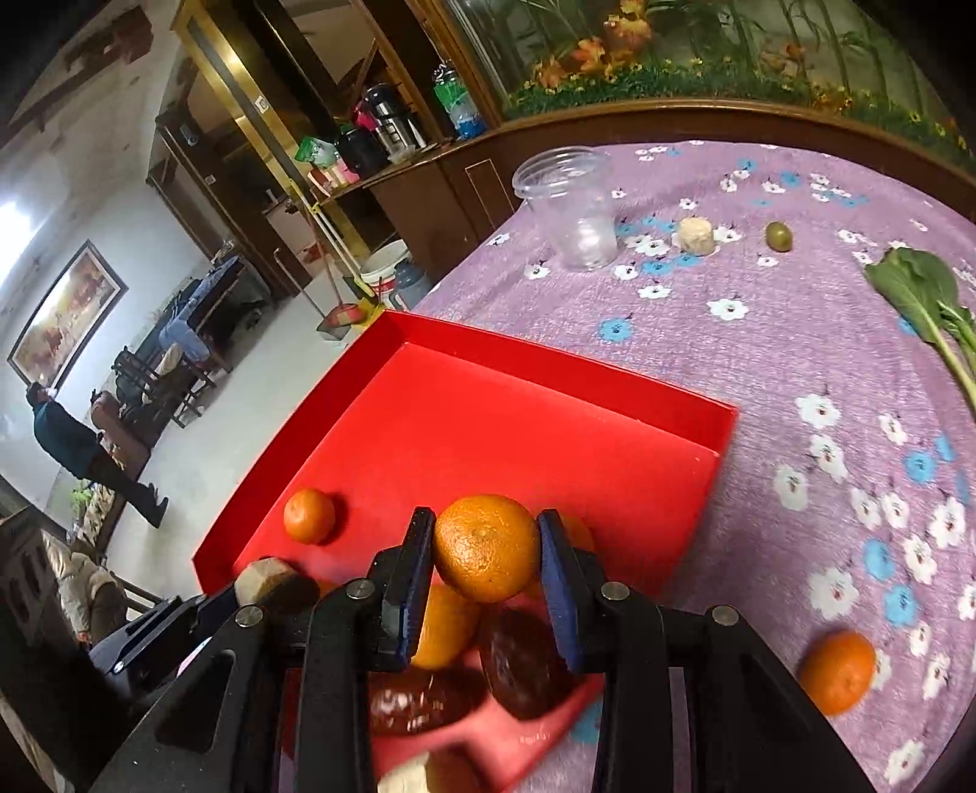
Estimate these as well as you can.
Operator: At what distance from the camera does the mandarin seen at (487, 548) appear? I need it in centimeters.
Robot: It's about 10.0 centimeters away.
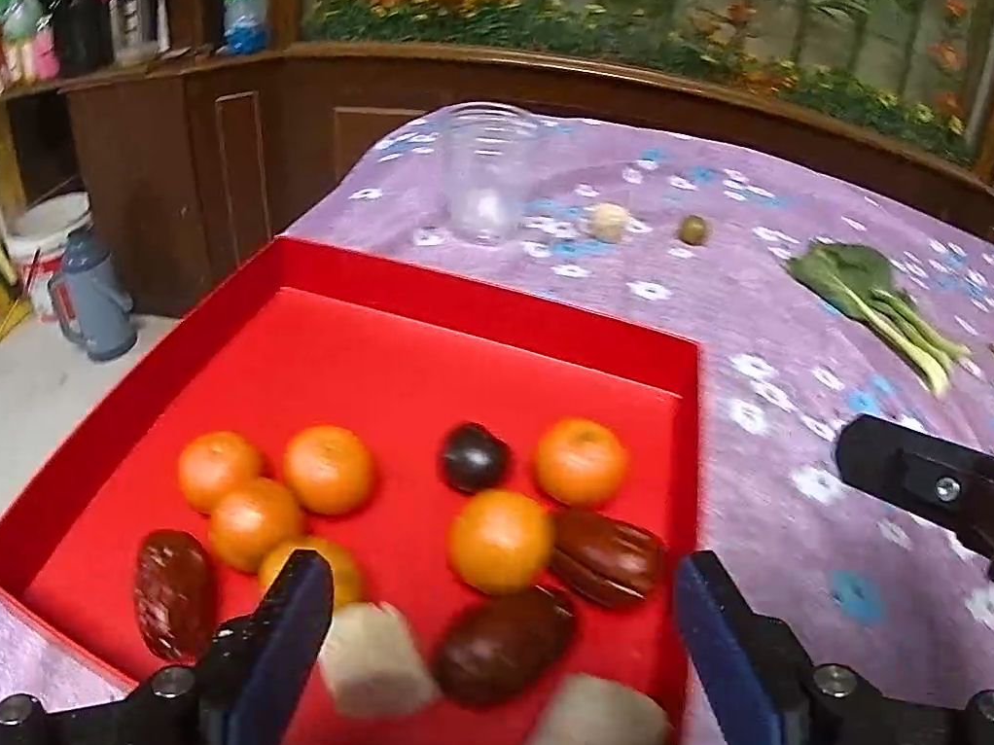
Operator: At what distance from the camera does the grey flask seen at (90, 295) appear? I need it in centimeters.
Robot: It's about 126.2 centimeters away.
